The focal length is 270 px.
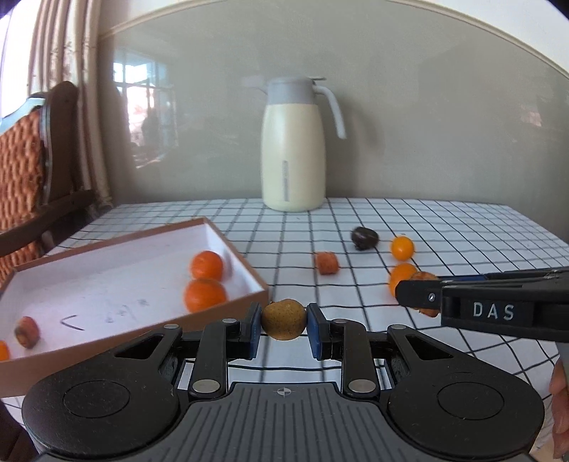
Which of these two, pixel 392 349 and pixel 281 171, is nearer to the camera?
pixel 392 349

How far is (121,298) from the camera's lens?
270mm

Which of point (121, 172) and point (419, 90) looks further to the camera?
point (121, 172)

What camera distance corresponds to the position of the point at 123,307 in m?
0.256

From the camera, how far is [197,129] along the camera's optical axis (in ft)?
1.970

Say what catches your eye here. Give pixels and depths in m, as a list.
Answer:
- cream thermos jug [293, 149]: 0.478 m
- small round brown fruit [283, 319]: 0.132 m
- checked tablecloth [445, 231]: 0.428 m
- brown cardboard box [235, 306]: 0.206 m

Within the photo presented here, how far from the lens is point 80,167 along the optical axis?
578 mm

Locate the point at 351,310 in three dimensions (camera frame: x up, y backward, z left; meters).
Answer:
(-0.066, -0.259, -0.069)

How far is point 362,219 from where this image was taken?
1.608ft

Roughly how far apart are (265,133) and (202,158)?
0.220 m

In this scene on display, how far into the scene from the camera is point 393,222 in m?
0.474

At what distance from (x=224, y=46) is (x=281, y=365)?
26.70 inches

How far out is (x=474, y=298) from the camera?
8.5cm

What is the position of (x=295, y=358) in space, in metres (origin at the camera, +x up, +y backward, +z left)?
(-0.094, -0.205, -0.010)

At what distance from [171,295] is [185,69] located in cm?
57.8

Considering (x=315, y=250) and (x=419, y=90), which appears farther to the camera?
(x=419, y=90)

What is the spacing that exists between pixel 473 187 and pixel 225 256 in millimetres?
699

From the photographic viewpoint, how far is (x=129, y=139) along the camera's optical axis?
0.612 metres
